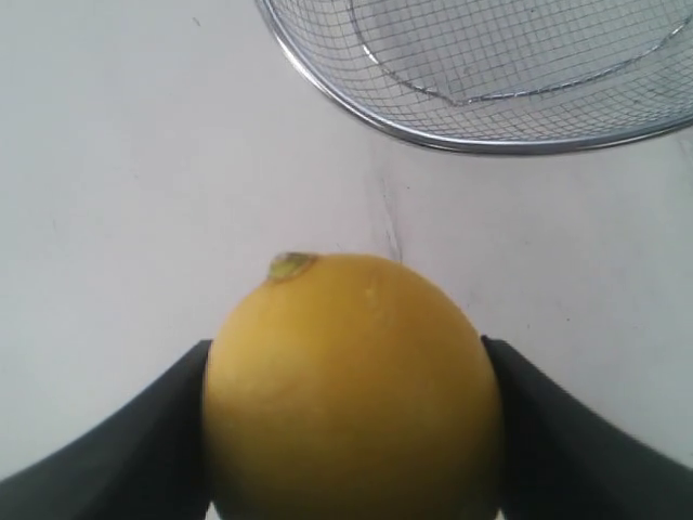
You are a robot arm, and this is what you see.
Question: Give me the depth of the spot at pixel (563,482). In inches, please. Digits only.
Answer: 2.9

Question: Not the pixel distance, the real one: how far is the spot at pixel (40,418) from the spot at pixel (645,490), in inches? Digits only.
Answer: 10.2

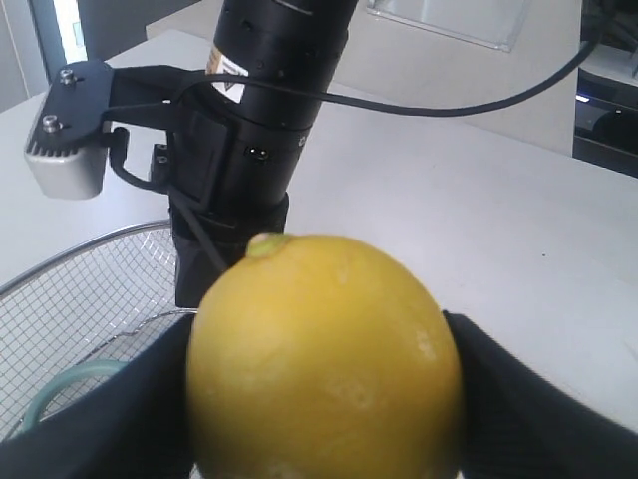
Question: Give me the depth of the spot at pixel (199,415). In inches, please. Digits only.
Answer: 3.4

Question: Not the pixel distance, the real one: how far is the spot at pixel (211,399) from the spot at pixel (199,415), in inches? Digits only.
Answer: 0.2

